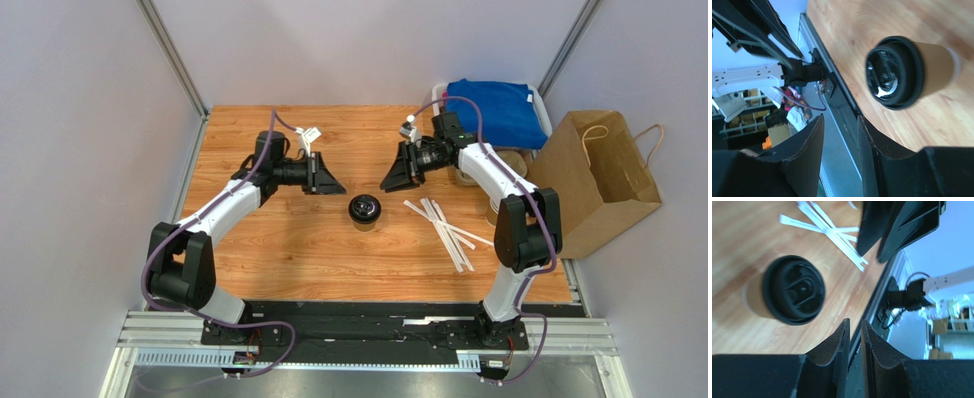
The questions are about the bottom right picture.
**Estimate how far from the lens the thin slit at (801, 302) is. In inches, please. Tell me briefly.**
Maybe 8.6 in.

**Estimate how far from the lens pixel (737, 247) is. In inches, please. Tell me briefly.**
Maybe 10.6 in.

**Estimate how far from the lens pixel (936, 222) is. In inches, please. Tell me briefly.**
Maybe 7.3 in.

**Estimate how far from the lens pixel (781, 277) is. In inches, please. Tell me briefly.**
Maybe 7.9 in.

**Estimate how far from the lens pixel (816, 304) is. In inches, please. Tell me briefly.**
Maybe 9.2 in.

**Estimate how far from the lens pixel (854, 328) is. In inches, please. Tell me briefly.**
Maybe 18.4 in.

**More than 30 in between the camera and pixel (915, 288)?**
No

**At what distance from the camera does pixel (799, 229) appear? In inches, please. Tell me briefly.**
Roughly 14.0 in from the viewpoint.

